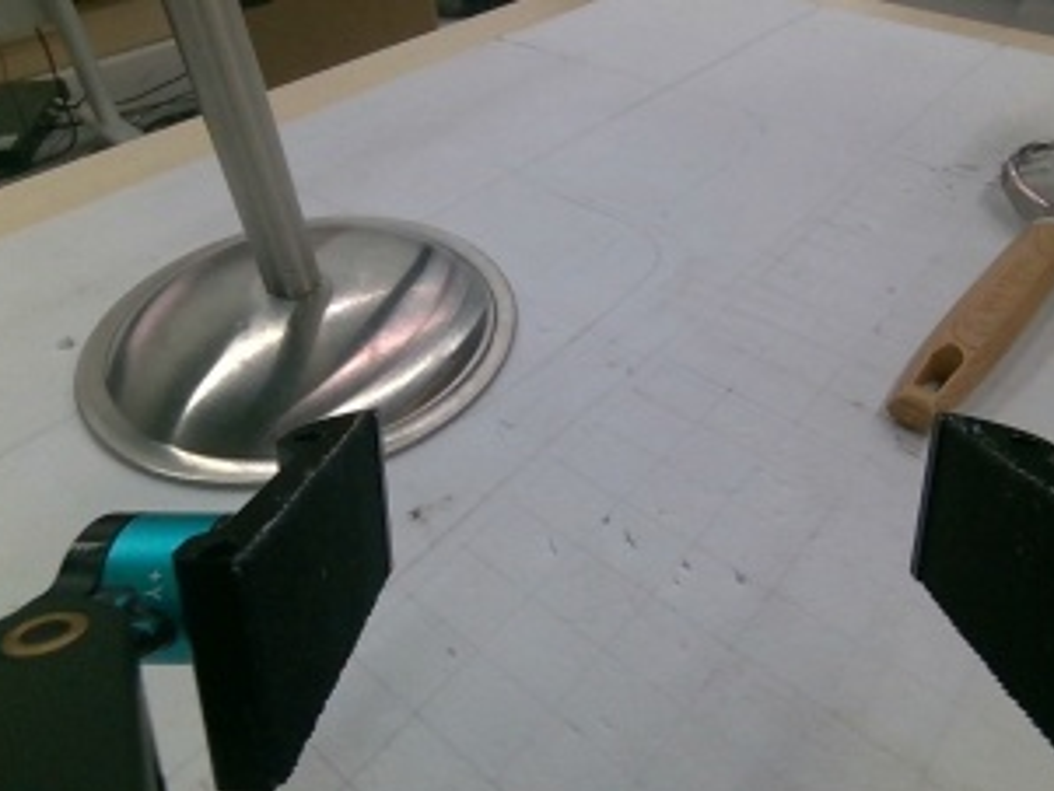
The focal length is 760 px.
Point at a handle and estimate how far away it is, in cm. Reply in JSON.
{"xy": [957, 358], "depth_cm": 24.3}
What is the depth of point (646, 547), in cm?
20.6
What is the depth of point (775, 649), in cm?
18.4
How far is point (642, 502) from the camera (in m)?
0.217
